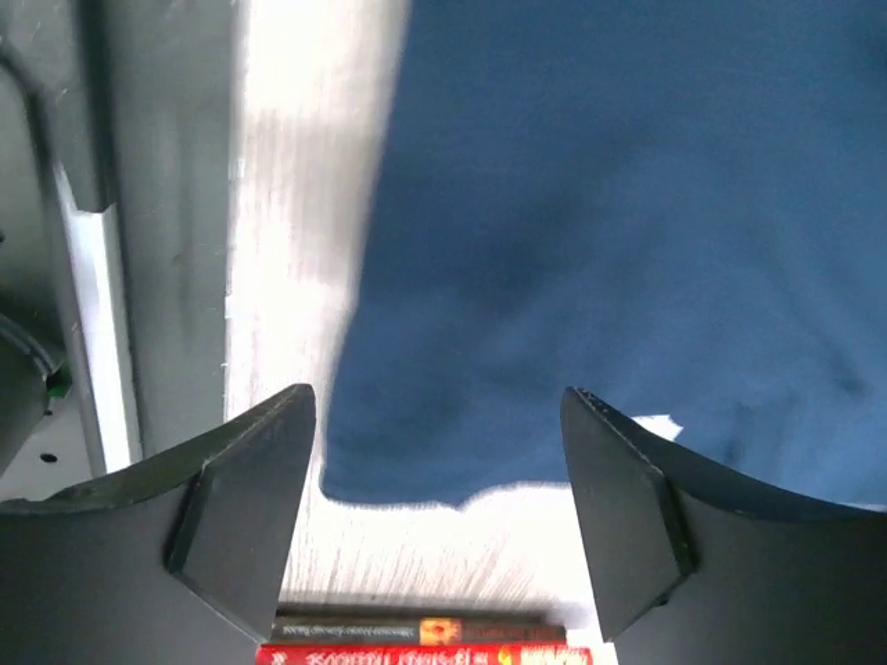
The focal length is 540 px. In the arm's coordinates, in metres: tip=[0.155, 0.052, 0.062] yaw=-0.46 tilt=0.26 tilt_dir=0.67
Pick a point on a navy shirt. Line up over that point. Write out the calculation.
Navy shirt: at (624, 250)
Spot straight below the gripper: (420, 288)
Error right in the picture ≈ 0.072 m
Error up in the picture ≈ 0.013 m
Picture right, in the arm's axes = (cos(yaw), sin(yaw)) = (cos(-0.46), sin(-0.46)) = (0.896, -0.444)
Picture up, in the arm's axes = (-sin(yaw), cos(yaw)) = (0.444, 0.896)
Move = error right * picture right + error up * picture up = 0.072 * (0.896, -0.444) + 0.013 * (0.444, 0.896) = (0.070, -0.020) m
Target = tip + move = (0.155, 0.052) + (0.070, -0.020) = (0.225, 0.032) m
Length of the move = sqrt(0.070^2 + (-0.020)^2) = 0.073 m
Lined up to begin with (within 0.02 m)? 0.073 >= 0.02, so no
